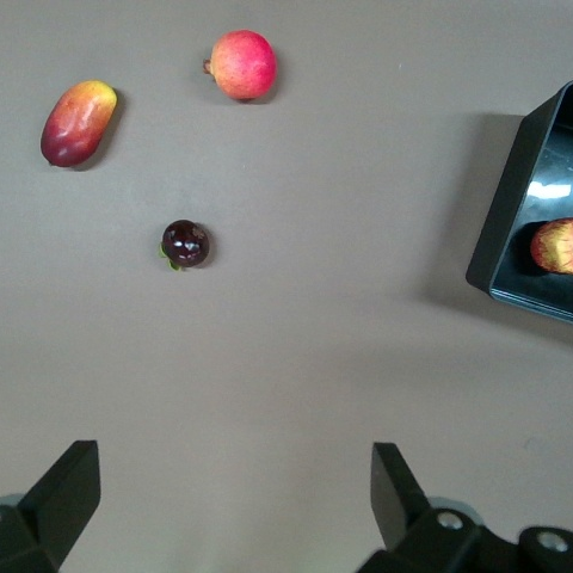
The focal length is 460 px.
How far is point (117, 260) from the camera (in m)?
0.637
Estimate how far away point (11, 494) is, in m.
0.692
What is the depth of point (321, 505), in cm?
66.0
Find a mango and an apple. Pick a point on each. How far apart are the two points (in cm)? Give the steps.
Mango: at (78, 119), depth ≈ 56.4 cm
Apple: at (568, 245), depth ≈ 52.9 cm
Gap across the image ≈ 60.0 cm
Depth gap = 56.4 − 52.9 = 3.5 cm
Distance = √(gap across the image² + depth gap²) = √(60.0² + 3.5²) = 60.1 cm
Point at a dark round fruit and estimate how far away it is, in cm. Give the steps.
Position in the image: (184, 239)
Opposite edges: (161, 243), (209, 243)
Apparent span = 209 − 161 = 48 px
True span ≈ 6.0 cm
Distance from the camera = focal length × true span ÷ apparent span = 460 × 6.0 ÷ 48 = 57.5 cm
